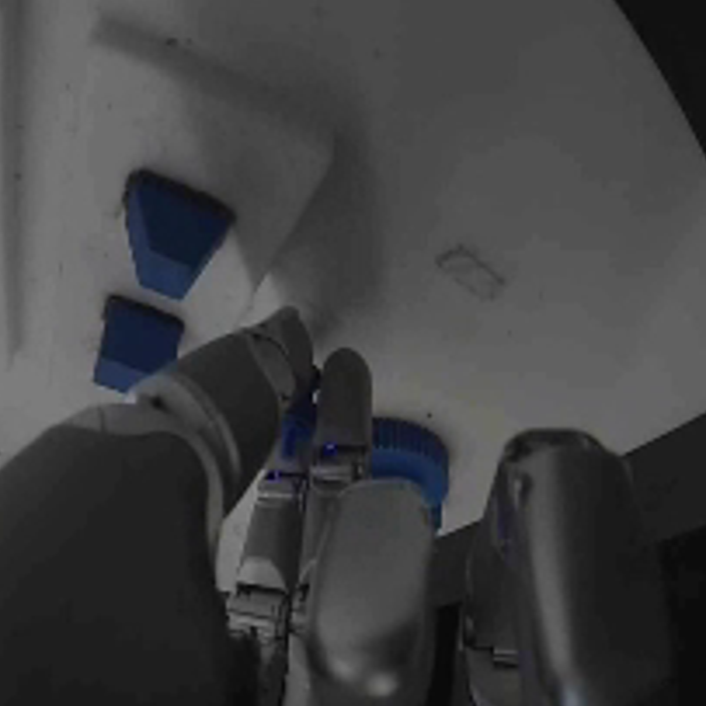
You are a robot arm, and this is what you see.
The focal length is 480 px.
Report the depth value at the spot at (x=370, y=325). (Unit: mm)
Maybe 148 mm.
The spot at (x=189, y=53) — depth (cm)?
I'd say 8.9 cm.
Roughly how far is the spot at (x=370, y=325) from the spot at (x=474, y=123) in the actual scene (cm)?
About 5.9 cm, straight-line.
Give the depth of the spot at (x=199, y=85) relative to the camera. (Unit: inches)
Approximately 3.4 in.
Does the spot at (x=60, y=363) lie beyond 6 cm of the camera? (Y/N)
Y
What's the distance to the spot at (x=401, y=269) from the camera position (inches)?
5.2 in or so.
